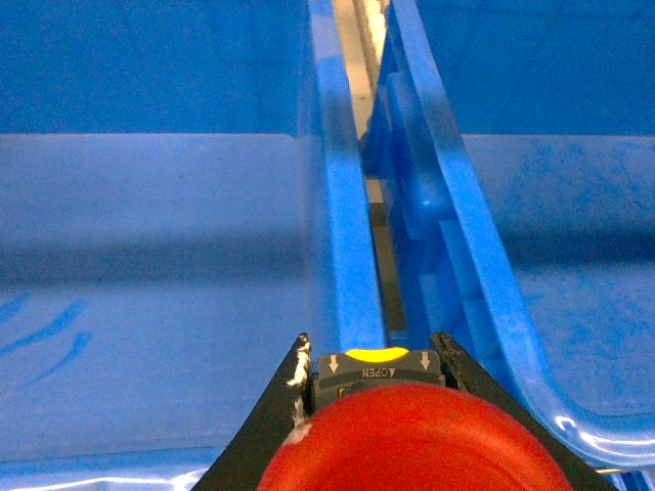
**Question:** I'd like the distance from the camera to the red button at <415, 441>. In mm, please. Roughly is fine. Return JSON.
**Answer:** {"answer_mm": 60}

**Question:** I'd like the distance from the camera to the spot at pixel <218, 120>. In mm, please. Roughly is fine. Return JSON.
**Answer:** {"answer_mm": 381}

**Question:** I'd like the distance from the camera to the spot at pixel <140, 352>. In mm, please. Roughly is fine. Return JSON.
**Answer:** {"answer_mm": 291}

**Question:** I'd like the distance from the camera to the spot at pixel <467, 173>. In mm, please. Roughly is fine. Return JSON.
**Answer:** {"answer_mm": 182}

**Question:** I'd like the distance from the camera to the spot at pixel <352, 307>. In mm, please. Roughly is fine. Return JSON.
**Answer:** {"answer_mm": 144}

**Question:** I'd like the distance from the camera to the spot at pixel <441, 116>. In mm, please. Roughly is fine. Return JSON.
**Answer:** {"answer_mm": 202}

